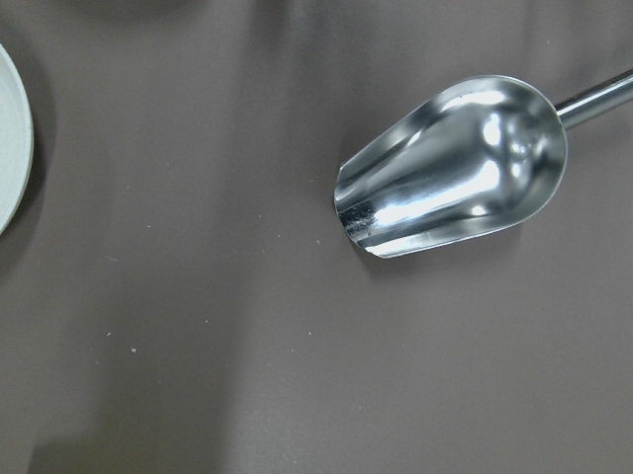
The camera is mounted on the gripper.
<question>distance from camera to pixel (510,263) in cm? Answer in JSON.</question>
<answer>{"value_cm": 32}</answer>
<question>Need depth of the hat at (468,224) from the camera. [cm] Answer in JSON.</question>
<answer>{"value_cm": null}</answer>
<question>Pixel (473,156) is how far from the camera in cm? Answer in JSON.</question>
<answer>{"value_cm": 29}</answer>
